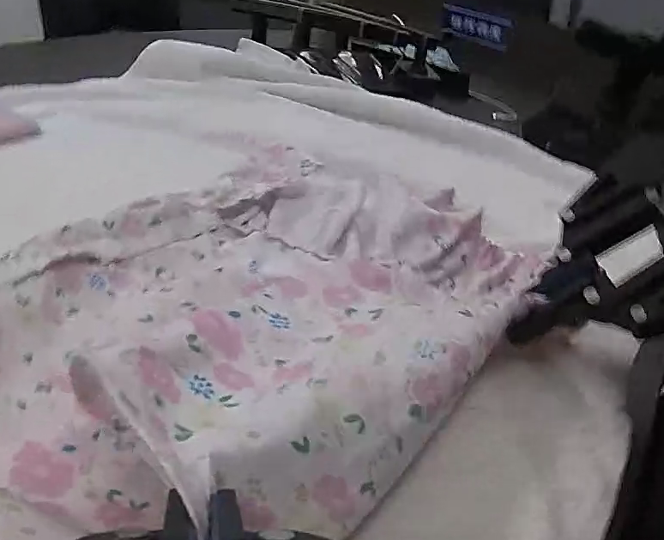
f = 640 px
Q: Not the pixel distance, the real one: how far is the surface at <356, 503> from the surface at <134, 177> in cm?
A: 35.3 cm
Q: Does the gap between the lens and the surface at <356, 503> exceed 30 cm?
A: no
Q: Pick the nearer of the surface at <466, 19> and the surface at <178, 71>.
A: the surface at <178, 71>
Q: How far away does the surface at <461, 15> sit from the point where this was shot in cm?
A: 254.1 cm
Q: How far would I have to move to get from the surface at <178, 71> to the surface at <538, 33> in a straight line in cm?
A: 199.1 cm
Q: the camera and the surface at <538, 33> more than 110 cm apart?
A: yes
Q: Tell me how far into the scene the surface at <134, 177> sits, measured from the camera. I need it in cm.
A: 47.5 cm
